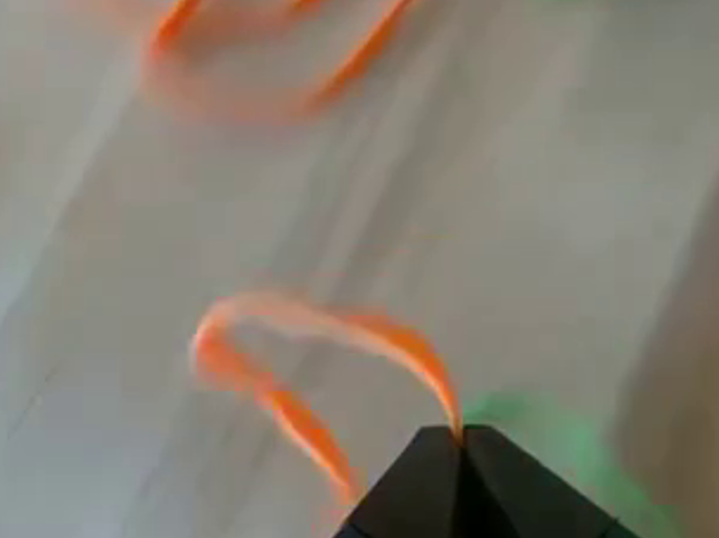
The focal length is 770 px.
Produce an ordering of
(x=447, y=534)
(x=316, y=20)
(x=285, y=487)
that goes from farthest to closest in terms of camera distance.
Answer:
(x=316, y=20) → (x=285, y=487) → (x=447, y=534)

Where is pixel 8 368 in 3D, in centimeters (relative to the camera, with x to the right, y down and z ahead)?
(-7.9, 2.3, 17.6)

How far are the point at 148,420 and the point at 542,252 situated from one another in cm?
9.9

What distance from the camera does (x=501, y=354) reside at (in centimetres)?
17.7

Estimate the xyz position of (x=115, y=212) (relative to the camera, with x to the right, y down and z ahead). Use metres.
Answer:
(-0.057, -0.013, 0.183)

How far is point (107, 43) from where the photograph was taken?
190 mm

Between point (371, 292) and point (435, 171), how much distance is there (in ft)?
0.108

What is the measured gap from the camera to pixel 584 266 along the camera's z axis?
18.1cm

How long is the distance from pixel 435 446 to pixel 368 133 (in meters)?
0.107

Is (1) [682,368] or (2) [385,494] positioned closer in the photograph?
(2) [385,494]

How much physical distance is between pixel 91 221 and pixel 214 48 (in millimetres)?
51

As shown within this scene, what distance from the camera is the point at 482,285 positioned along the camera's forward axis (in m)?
0.180

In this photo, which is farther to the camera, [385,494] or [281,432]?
[281,432]

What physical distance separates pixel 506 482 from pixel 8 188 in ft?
0.480

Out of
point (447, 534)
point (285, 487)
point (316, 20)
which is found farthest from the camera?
point (316, 20)

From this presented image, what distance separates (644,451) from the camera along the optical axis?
0.173m

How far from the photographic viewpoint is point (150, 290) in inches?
7.06

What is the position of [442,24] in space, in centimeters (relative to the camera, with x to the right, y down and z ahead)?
(2.1, -5.9, 19.2)

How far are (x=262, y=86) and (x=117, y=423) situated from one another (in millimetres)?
86

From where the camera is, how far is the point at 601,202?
0.184 m

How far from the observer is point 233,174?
18.5cm

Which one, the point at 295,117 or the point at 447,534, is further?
the point at 295,117

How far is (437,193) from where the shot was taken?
18.4cm
